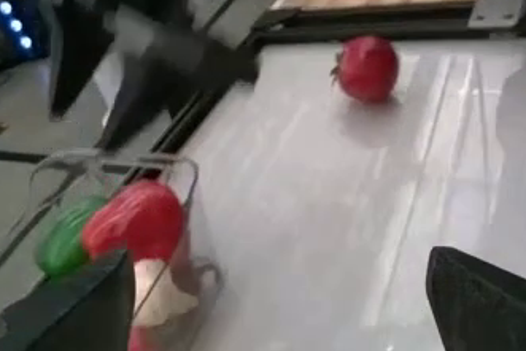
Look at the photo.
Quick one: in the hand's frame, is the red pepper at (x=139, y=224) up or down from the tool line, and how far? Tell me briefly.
It's 101 mm down in the gripper's frame.
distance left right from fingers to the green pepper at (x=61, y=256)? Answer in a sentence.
Seen from the wrist camera, the green pepper at (x=61, y=256) is offset from the fingertips by 150 mm left.
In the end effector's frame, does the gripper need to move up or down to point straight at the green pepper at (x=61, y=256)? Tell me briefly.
It's down in the gripper's frame.
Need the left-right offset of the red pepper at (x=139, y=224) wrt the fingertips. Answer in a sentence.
Centering the tool tip on the red pepper at (x=139, y=224) calls for a sideways translation of 80 mm left.
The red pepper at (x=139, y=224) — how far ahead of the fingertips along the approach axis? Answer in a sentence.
The along-axis distance from the fingertips to the red pepper at (x=139, y=224) works out to 247 mm.
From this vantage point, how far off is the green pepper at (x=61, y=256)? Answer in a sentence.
In camera coordinates, the green pepper at (x=61, y=256) has a depth of 412 mm.
